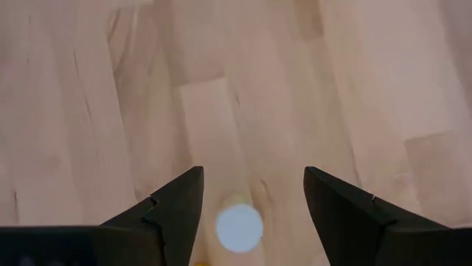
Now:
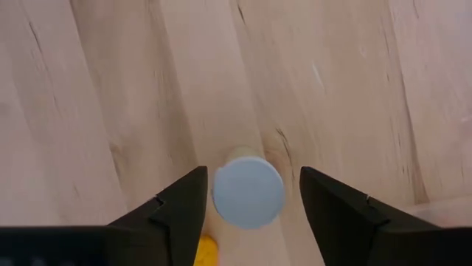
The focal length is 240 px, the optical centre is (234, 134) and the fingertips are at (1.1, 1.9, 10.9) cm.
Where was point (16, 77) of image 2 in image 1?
[69, 136]
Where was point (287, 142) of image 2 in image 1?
[269, 190]
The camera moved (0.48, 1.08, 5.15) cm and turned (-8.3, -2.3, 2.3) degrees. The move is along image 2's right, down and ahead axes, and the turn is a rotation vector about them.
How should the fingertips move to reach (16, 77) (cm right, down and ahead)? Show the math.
Same point in image 1: (69, 136)
Lens distortion: small
Corrected for the turn = (69, 136) rotated by (8.3, 2.3, -2.3) degrees = (81, 108)
Disparity in x = 81 - 16 = 65 px
Pixels from centre = 81 - 234 = -153 px
Depth = (focal length * move right - pixels from centre * move ahead) / disparity = (240 * 0.48 - (-153) * 5.15) / 65 = (115.2 - (-787.95)) / 65 = 903.15 / 65 = 13.9 cm
Right of the camera: about -12.8 cm
Down from the camera: about -3.3 cm
From the fingertips = (right, down, depth) - fingertips = (-12.8, -3.3, 13.9) - (1.1, 1.9, 10.9) = (-13.9, -5.2, 3.0) cm
Between the fingers? no
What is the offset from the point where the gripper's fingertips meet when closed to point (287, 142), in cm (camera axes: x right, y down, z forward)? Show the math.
Same point in image 1: (269, 190)
Lens distortion: small
Corrected for the turn = (269, 190) rotated by (8.3, 2.3, -2.3) degrees = (280, 153)
Disparity in y = 153 - 142 = 11 px
Pixels from centre = 153 - 134 = 19 px
Depth = (focal length * move down - pixels from centre * move ahead) / disparity = (240 * 1.08 - 19 * 5.15) / 11 = (259.2 - 97.85) / 11 = 161.35 / 11 = 14.7 cm
Right of the camera = (x - centre x) * depth / focal length = (287 - 234) * 14.7 / 240 = 3.2 cm
Down from the camera = (y - centre y) * depth / focal length = (142 - 134) * 14.7 / 240 = 0.5 cm
From the fingertips = (right, down, depth) - fingertips = (3.2, 0.5, 14.7) - (1.1, 1.9, 10.9) = (2.1, -1.4, 3.8) cm
Between the fingers? no
